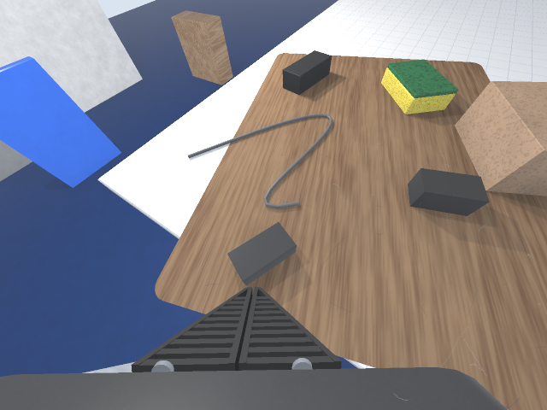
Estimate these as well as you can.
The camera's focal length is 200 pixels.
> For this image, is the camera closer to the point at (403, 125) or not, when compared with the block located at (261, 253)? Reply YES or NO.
NO
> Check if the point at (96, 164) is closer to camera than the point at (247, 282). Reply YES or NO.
NO
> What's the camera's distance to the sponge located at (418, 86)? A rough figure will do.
329 mm
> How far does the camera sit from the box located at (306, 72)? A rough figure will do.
375 mm
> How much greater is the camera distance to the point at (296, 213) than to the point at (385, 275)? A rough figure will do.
46 mm
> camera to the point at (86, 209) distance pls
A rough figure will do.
1247 mm
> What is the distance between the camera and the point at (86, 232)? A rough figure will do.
1160 mm
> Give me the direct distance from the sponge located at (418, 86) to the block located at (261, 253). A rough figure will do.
369 mm
